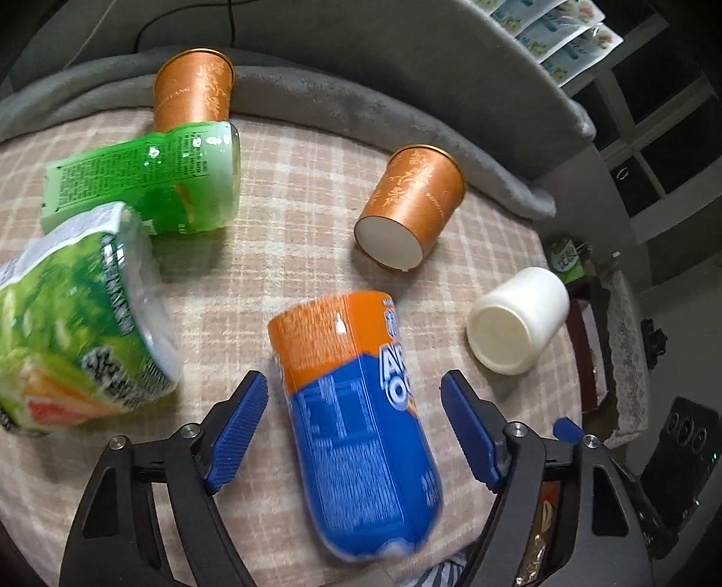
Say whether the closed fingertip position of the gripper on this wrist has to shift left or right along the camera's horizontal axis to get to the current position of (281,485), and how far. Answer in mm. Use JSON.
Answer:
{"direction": "left", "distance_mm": 40}

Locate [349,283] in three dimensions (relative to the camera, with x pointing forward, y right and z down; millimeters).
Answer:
(190, -4, -12)

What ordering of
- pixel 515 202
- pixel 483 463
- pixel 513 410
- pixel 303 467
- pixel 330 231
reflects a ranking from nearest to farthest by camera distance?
pixel 483 463, pixel 303 467, pixel 330 231, pixel 513 410, pixel 515 202

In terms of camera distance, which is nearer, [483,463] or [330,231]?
[483,463]

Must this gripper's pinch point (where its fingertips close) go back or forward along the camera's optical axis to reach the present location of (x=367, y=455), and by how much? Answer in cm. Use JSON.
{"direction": "back", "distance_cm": 3.7}

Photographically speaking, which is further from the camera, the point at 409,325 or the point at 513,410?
the point at 513,410

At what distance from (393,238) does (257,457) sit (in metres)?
0.154

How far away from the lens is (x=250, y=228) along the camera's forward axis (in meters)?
0.170

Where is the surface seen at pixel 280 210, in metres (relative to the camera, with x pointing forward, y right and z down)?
(0.185, -0.054, -0.064)

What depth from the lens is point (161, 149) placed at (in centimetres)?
9.5

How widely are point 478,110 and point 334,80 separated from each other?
18.2 cm

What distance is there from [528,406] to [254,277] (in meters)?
0.282

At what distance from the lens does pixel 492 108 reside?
0.251 m

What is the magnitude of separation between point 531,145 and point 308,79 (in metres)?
0.324

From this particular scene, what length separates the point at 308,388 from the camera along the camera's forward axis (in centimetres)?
10.5

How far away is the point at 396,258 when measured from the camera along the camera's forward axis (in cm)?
19.2

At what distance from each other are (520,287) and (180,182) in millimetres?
236

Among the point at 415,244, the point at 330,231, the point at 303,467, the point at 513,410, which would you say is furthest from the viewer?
the point at 513,410

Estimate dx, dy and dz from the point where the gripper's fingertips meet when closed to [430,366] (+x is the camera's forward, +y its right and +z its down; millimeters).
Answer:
(65, 55, 14)

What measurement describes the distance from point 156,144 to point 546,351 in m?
0.411

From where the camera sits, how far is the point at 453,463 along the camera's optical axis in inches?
6.85

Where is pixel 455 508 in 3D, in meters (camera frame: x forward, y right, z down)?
(0.161, 0.077, 0.161)

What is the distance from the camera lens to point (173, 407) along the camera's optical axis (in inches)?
4.46

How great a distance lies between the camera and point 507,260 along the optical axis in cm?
30.6

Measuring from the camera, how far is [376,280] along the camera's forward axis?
202mm

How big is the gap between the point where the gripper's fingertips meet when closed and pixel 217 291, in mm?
91

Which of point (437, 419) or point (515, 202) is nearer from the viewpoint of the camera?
point (437, 419)
